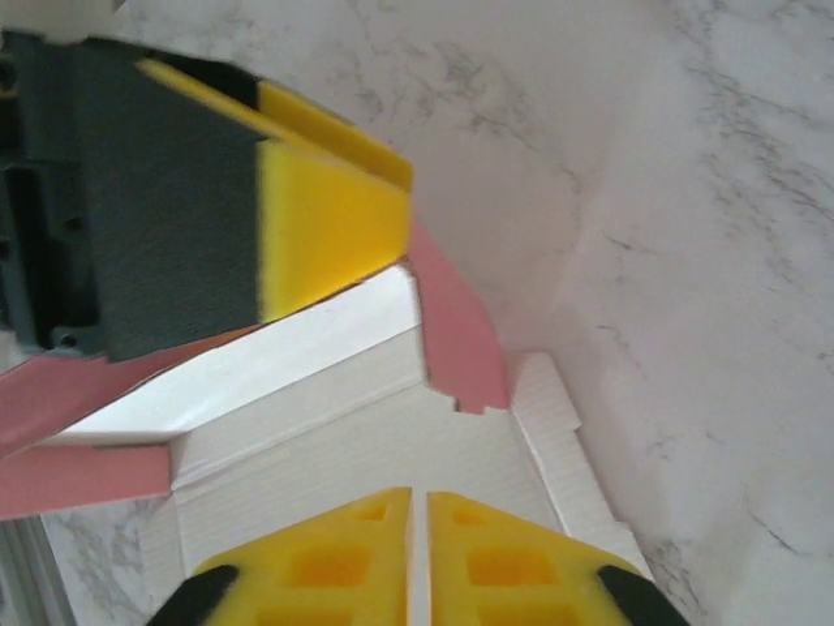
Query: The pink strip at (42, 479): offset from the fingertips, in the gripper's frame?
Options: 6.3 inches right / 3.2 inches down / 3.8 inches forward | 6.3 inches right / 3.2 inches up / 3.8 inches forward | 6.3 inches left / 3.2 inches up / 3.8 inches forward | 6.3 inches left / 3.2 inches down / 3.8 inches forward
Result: 6.3 inches left / 3.2 inches down / 3.8 inches forward
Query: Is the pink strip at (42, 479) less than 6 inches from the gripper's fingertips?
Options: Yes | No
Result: No
